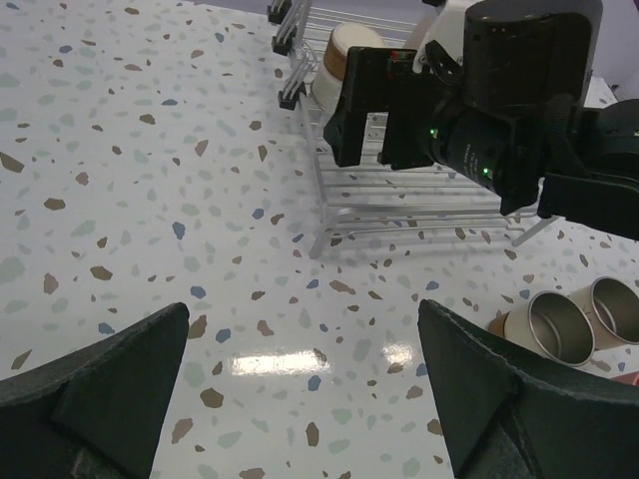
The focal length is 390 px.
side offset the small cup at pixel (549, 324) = 0.26 m to the right
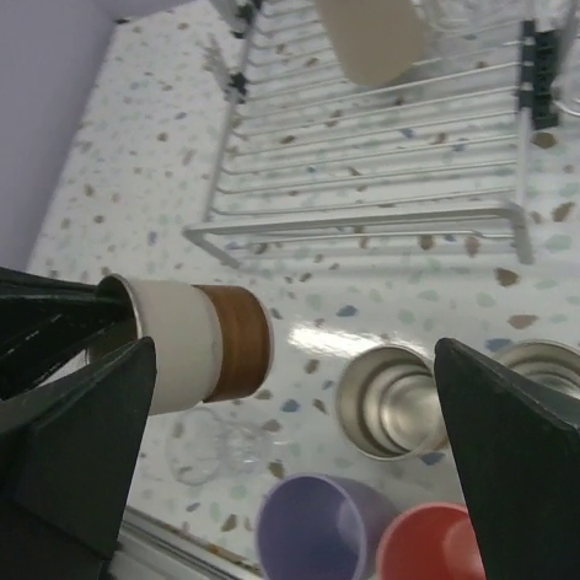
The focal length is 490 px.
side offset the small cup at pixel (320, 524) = 0.02 m to the right
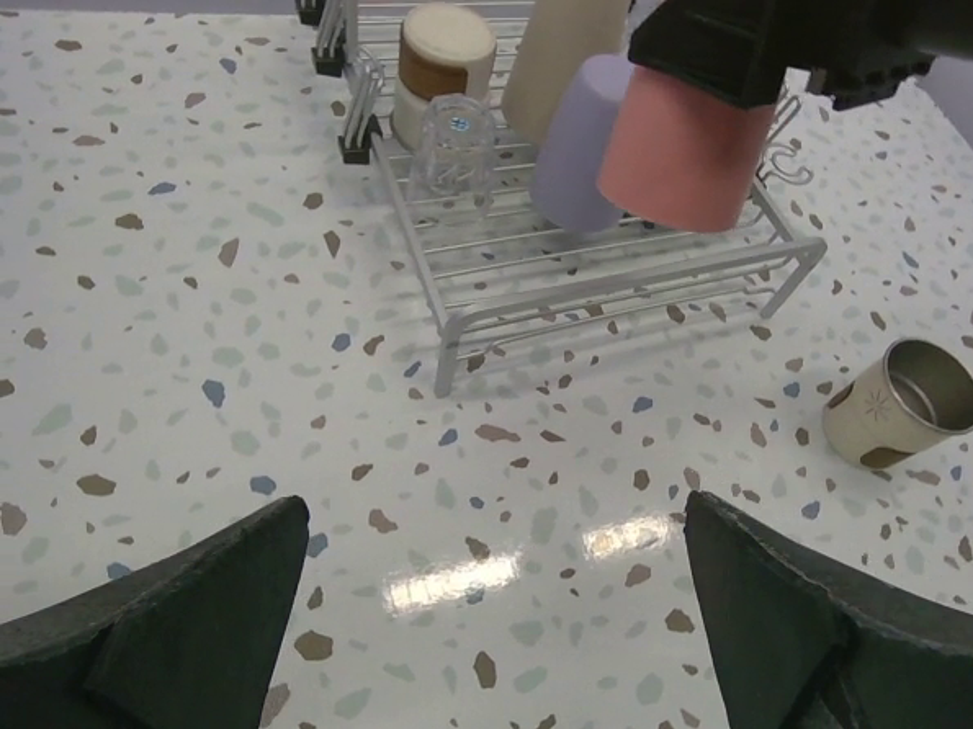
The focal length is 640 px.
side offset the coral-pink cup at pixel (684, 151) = 0.08 m to the right
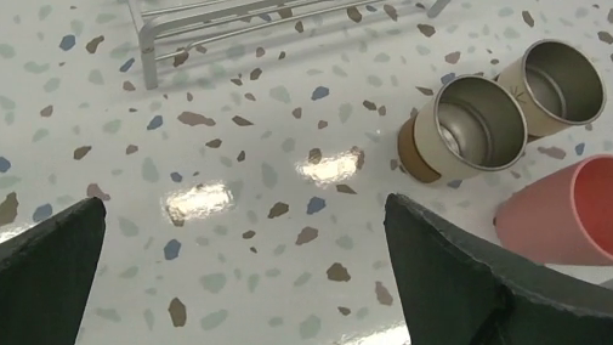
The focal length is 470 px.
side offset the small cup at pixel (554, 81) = 0.27 m to the right
